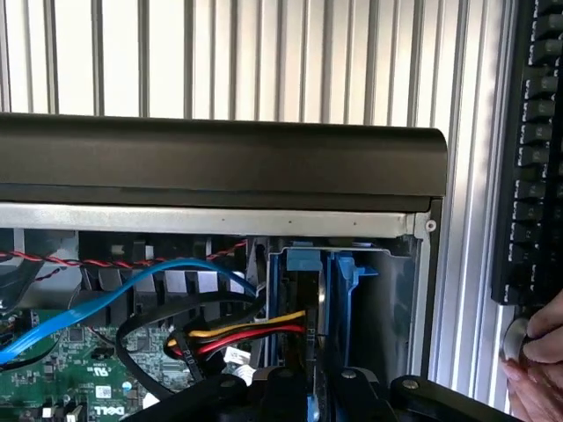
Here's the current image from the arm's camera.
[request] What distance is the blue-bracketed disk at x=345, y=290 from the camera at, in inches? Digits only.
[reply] 7.6
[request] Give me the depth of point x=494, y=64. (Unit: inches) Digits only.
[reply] 12.3
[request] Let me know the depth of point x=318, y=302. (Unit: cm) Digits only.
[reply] 17.0
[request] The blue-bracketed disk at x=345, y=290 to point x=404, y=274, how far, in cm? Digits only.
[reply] 3.3
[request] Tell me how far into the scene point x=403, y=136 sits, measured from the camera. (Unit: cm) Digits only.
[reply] 14.8
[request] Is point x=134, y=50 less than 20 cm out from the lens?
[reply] no
